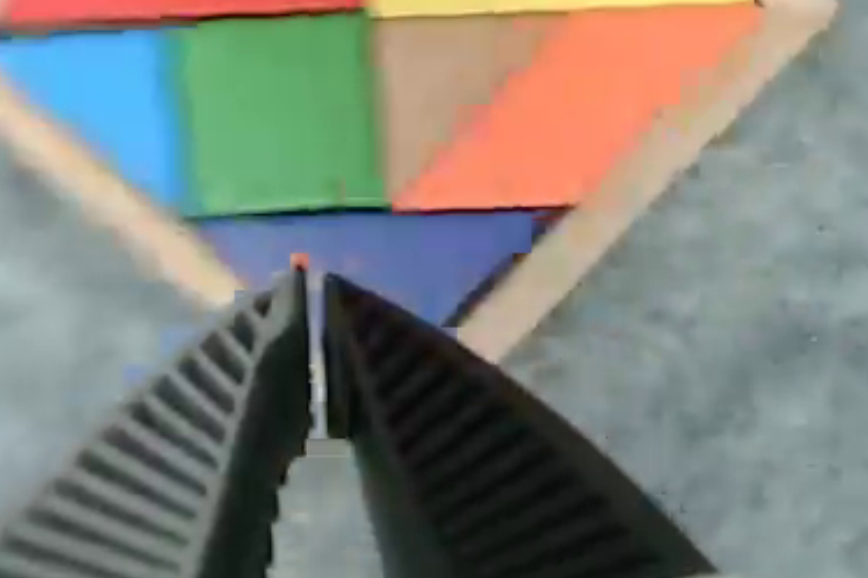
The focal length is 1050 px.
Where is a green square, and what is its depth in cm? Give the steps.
Position in the image: (277, 87)
Edge pixels: (274, 20), (288, 210)
Apparent size = sqrt((288 - 274)^2 + (210 - 20)^2) = 191 px
Physical size ≈ 3.4 cm
Depth = focal length * physical size / apparent size = 1050 * 3.4 / 191 = 18.7 cm
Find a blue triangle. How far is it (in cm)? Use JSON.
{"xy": [91, 80], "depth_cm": 18.3}
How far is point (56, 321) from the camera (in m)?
0.199
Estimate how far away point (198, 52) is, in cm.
18.1
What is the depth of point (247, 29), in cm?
18.0
